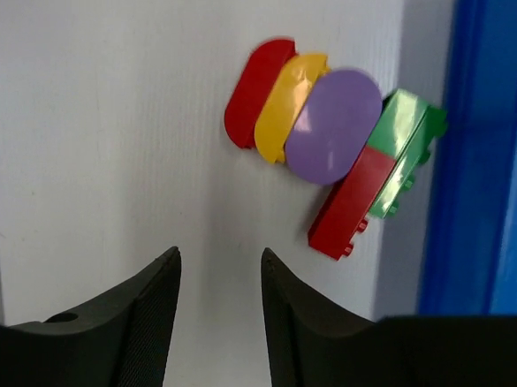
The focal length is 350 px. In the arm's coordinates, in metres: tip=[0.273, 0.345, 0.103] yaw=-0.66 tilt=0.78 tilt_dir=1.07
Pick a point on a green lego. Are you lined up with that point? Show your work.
Green lego: pixel (431, 127)
Spot straight below the gripper: (245, 226)
Error right in the picture ≈ 0.100 m
Error up in the picture ≈ 0.059 m
Picture right, in the arm's axes = (cos(yaw), sin(yaw)) = (cos(-0.66), sin(-0.66)) = (0.790, -0.613)
Picture up, in the arm's axes = (-sin(yaw), cos(yaw)) = (0.613, 0.790)
Move = error right × picture right + error up × picture up = 0.100 × (0.790, -0.613) + 0.059 × (0.613, 0.790) = (0.115, -0.015) m
Target = tip + move = (0.273, 0.345) + (0.115, -0.015) = (0.388, 0.330) m
Length of the move = √(0.115² + (-0.015)²) = 0.116 m
Lined up (within 0.02 m)? 0.116 ≥ 0.02, so no
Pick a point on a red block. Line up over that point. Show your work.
Red block: pixel (341, 218)
Spot straight below the gripper: (245, 226)
Error right in the picture ≈ 0.058 m
Error up in the picture ≈ 0.011 m
Picture right, in the arm's axes = (cos(yaw), sin(yaw)) = (cos(-0.66), sin(-0.66)) = (0.790, -0.613)
Picture up, in the arm's axes = (-sin(yaw), cos(yaw)) = (0.613, 0.790)
Move = error right × picture right + error up × picture up = 0.058 × (0.790, -0.613) + 0.011 × (0.613, 0.790) = (0.053, -0.027) m
Target = tip + move = (0.273, 0.345) + (0.053, -0.027) = (0.326, 0.318) m
Length of the move = √(0.053² + (-0.027)²) = 0.059 m
Lined up to begin with (within 0.02 m)? 0.059 ≥ 0.02, so no
